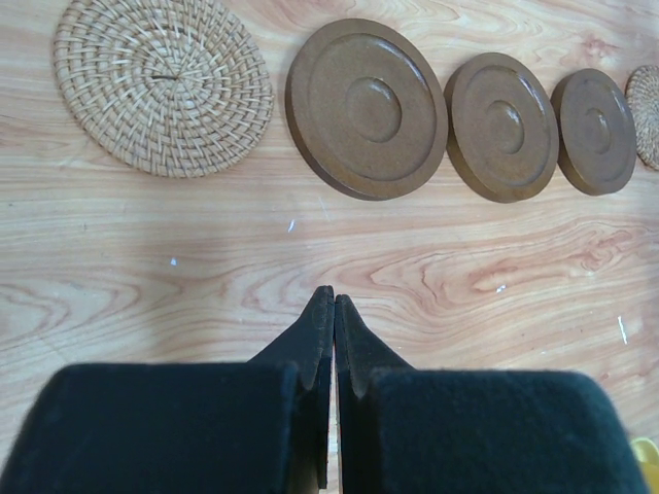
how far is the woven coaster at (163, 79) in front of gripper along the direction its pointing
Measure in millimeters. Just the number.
105
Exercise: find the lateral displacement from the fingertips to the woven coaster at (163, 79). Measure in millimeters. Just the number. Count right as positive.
-86
